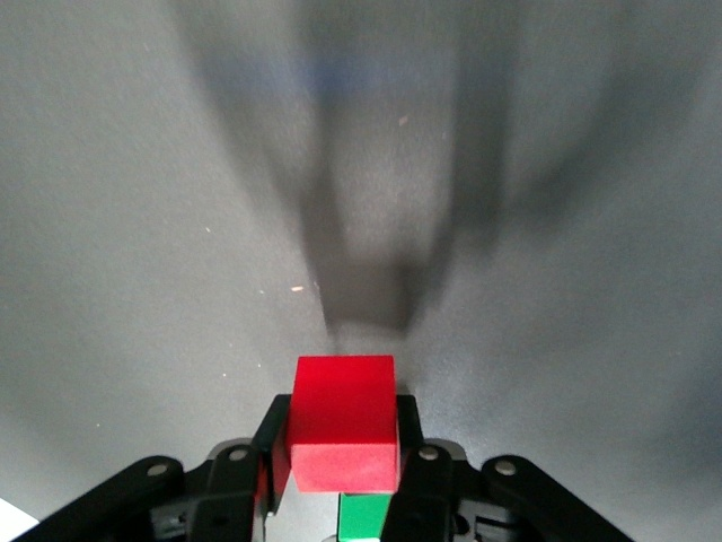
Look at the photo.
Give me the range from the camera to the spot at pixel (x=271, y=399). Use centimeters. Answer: It's roughly 22.7 cm from the lens.
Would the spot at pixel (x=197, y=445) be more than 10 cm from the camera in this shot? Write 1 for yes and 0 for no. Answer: 1
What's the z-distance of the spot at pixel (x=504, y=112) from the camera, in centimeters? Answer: That's 12.3 cm.
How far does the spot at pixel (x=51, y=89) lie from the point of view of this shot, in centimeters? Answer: Depth: 12.8 cm.
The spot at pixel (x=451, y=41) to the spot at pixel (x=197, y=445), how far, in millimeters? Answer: I'd say 259 mm.
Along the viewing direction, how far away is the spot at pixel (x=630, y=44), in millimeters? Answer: 109 mm or so.
